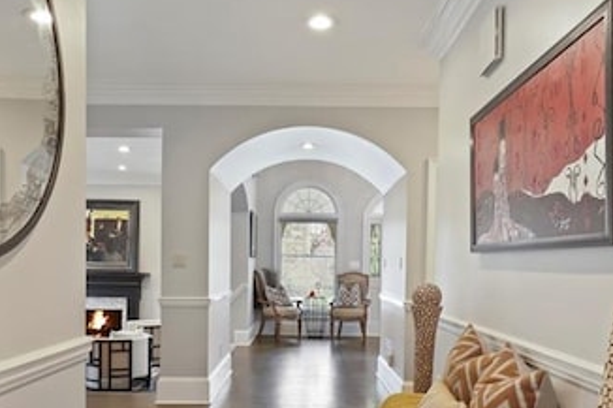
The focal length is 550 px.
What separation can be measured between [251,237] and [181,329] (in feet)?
11.7

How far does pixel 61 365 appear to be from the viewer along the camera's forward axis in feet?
5.65

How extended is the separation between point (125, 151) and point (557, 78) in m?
6.09

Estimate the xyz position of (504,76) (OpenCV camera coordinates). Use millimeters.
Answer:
(827, -523, 2359)

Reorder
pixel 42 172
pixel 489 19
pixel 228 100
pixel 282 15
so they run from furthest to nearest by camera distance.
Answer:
pixel 228 100
pixel 282 15
pixel 489 19
pixel 42 172

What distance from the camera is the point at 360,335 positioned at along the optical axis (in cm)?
822

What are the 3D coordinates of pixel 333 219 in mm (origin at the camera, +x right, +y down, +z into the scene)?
(440, 277, 8966)

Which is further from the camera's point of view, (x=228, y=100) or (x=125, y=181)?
(x=125, y=181)

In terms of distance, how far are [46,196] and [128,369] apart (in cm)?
384

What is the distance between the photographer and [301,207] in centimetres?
907

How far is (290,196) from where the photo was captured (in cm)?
903

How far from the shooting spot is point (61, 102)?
1.77 meters

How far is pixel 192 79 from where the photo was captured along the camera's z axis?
433cm

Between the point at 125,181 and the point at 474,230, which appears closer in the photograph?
the point at 474,230

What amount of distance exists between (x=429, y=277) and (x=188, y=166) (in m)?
2.23

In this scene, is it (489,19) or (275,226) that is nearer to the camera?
(489,19)

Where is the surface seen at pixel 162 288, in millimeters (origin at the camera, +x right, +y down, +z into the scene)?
(-1203, 718, 4499)

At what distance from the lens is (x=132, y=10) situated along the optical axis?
10.4 feet

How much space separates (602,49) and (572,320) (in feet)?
2.61

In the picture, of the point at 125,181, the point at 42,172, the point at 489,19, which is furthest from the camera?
the point at 125,181

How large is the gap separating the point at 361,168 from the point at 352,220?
10.3 feet

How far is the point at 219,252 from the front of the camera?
503 cm

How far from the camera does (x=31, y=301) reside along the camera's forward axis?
61.5 inches
